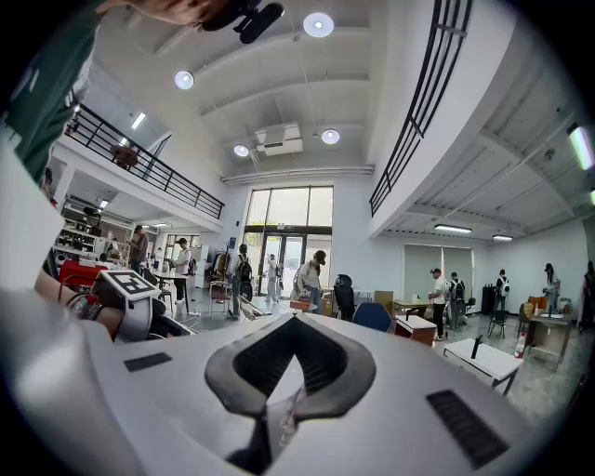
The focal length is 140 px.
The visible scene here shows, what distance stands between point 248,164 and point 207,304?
5492mm

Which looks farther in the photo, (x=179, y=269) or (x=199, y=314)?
(x=179, y=269)

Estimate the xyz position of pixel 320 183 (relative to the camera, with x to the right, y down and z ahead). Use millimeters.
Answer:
(850, -2226, 4932)

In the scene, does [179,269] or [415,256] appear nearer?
[179,269]

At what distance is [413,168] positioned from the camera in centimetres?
151.7

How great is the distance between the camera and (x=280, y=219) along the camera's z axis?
5.152 m

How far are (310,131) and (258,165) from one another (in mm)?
2357

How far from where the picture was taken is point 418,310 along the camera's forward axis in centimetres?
272.9

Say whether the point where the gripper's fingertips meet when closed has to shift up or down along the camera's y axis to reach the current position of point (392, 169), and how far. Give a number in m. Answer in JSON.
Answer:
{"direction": "up", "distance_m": 1.660}

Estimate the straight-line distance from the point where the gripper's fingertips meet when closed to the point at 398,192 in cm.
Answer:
279.5

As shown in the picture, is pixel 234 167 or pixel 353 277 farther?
pixel 234 167

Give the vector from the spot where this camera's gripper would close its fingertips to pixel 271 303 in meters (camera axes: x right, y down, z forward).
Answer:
(-0.776, 1.732, 3.848)

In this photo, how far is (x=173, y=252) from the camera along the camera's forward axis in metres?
5.988

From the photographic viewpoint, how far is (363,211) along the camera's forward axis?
4.289 m

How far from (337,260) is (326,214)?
1703mm

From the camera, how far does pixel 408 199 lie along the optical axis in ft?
5.792

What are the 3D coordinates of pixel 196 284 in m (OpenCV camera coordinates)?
(-3.701, 1.486, 4.414)

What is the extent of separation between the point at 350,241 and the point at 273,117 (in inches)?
185.32

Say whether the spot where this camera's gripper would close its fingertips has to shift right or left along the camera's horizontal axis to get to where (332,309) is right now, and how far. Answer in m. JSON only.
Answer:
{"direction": "right", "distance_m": 0.923}

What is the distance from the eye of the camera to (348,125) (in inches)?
138.84

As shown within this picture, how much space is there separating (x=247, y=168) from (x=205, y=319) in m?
5.591

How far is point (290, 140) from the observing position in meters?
3.782

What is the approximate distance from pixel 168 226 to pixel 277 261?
4.663 metres

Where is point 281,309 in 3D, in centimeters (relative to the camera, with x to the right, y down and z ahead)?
(-43.0, 175.0, 353.5)

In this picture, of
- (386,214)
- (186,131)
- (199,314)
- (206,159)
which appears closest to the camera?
(199,314)

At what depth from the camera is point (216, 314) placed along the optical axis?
2.421 meters

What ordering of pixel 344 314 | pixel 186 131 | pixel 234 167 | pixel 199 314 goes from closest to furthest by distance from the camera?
pixel 344 314
pixel 199 314
pixel 186 131
pixel 234 167
